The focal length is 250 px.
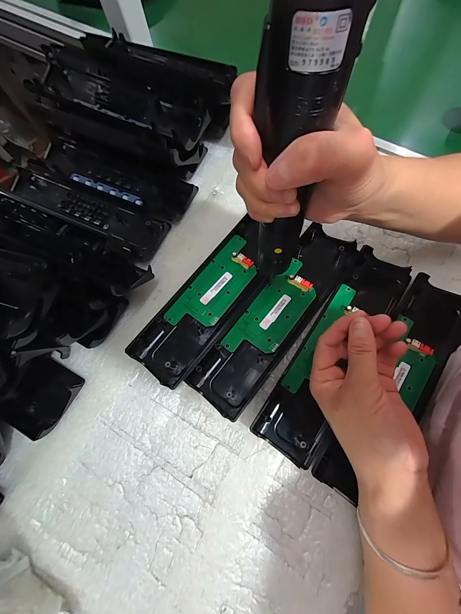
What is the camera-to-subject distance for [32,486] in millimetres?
259

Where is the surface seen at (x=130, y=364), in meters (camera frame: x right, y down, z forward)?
(-0.115, 0.067, 0.291)

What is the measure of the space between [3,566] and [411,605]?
0.32 metres

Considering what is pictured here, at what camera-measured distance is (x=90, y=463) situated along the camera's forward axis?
261 millimetres

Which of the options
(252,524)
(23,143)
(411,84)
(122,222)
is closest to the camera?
(252,524)

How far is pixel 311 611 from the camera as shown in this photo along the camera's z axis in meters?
0.21

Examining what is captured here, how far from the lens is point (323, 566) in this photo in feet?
0.72

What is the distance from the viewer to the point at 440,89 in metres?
0.42

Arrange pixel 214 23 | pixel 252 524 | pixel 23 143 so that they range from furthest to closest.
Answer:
pixel 23 143, pixel 214 23, pixel 252 524

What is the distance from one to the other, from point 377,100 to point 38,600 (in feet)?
2.58

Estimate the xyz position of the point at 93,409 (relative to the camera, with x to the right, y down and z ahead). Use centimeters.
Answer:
(-15.0, 11.3, 27.7)

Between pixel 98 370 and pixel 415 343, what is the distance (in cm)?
35.2

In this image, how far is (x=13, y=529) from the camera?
24.6 cm

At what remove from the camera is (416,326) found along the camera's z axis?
0.34 meters

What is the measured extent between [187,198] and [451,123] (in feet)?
1.39

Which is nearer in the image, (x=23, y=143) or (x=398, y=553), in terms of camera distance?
(x=398, y=553)

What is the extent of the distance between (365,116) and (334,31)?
490 millimetres

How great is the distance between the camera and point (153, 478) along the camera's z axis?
25.1 centimetres

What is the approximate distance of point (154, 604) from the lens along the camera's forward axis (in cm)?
22.0

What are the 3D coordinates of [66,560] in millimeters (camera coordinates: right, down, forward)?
(-154, 239, 235)

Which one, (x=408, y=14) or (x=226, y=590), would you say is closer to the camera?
(x=226, y=590)

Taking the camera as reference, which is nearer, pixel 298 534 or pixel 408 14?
pixel 298 534

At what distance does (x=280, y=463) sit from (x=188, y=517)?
10.2 cm
